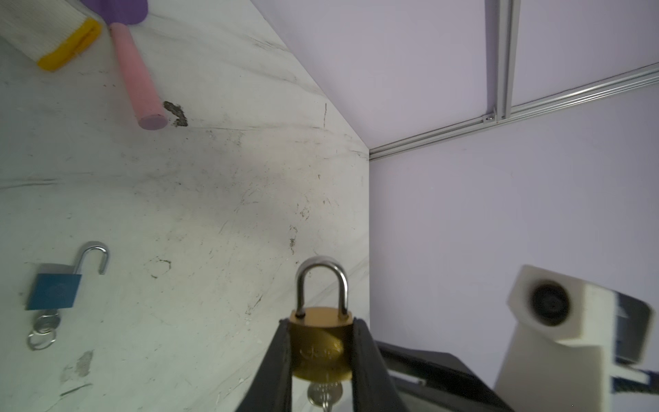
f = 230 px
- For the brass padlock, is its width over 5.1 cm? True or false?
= false
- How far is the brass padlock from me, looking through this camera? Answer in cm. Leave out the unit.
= 8.4
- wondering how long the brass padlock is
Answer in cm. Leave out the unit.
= 4.9
